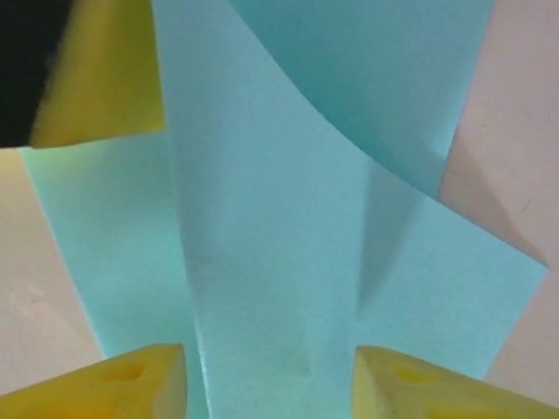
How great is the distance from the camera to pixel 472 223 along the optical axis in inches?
4.26

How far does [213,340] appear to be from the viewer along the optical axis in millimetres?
104

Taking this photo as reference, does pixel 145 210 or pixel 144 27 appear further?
pixel 145 210

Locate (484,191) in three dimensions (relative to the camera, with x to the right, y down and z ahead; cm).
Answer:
(3.9, -0.4, 10.8)

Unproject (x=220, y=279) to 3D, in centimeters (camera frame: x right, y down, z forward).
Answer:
(-1.0, 1.2, 10.1)

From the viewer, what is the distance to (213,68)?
89 millimetres

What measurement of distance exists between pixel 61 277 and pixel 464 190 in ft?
0.280

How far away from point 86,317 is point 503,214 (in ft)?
0.284

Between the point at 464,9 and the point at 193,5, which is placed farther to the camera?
the point at 464,9

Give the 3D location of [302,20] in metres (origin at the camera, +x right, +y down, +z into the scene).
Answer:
(0.005, -0.039, 0.114)

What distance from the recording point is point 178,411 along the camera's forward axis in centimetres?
9.2

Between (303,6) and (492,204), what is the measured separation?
5.4 cm

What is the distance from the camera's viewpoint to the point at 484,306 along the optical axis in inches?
4.20

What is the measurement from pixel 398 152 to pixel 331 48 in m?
0.025

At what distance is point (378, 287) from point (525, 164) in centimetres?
3.6

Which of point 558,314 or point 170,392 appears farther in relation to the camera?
point 558,314

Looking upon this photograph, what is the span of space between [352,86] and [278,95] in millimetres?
22

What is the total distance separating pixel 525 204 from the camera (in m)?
0.107

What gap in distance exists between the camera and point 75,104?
2.65 inches

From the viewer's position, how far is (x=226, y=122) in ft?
0.306

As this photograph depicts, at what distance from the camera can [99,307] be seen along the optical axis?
0.120 metres
